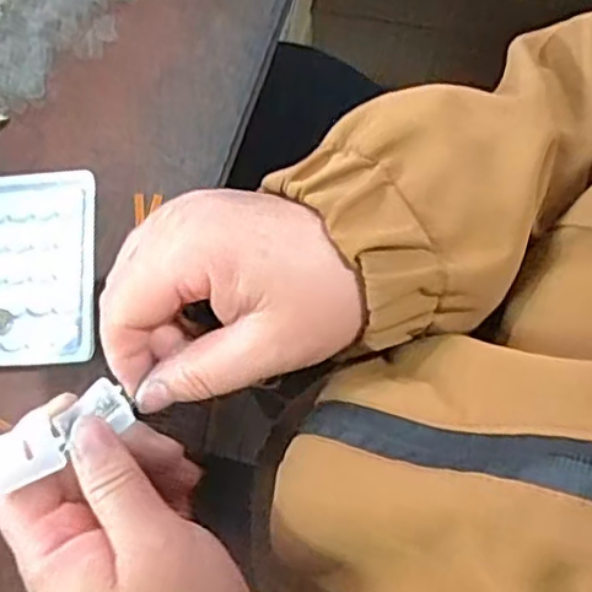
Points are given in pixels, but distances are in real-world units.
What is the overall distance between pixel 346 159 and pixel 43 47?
21.2 centimetres

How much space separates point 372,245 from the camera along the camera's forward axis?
10.56 inches

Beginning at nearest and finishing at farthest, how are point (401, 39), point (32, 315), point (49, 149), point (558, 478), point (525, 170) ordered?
point (558, 478)
point (525, 170)
point (32, 315)
point (49, 149)
point (401, 39)

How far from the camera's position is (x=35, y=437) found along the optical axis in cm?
27.8

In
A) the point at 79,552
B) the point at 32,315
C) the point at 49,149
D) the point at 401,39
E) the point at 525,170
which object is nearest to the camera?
the point at 79,552

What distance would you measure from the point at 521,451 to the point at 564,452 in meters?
0.014

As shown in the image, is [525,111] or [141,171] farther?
[141,171]

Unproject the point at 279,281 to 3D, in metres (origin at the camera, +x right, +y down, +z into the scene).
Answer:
(-0.006, -0.005, 0.265)

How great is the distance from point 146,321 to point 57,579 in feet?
0.289

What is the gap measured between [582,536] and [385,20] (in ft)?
3.289

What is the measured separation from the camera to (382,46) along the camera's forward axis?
1.130 meters

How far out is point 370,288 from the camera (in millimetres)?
268

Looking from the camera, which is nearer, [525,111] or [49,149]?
[525,111]

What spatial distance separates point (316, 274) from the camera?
0.268 metres

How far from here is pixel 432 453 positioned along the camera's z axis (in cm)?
23.4

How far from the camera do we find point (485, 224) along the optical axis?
0.911 feet

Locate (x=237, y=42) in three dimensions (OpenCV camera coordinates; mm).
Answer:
(-32, -138, 415)

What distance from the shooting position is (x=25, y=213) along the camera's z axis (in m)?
0.368

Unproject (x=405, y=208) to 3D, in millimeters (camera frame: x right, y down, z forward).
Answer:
(39, -31, 276)

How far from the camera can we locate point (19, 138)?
392 millimetres

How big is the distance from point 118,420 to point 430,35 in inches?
37.04

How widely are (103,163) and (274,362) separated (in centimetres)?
17.2

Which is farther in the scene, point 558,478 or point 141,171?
point 141,171
